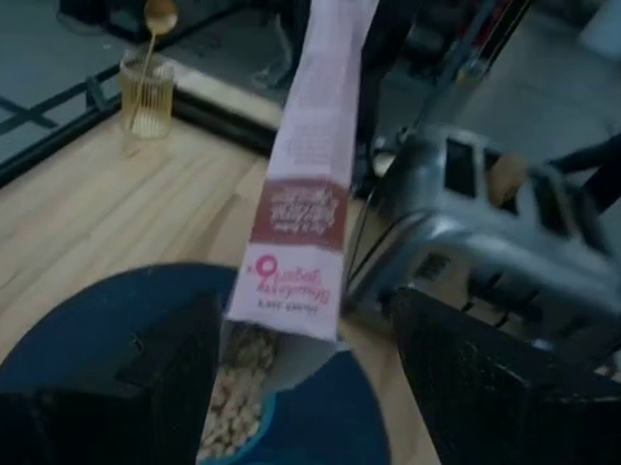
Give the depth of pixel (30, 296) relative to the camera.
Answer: 41.4 centimetres.
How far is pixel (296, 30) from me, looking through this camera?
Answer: 33.0 centimetres.
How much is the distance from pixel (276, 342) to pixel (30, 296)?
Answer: 34.0 centimetres.
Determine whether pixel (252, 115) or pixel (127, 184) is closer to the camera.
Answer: Pixel (127, 184).
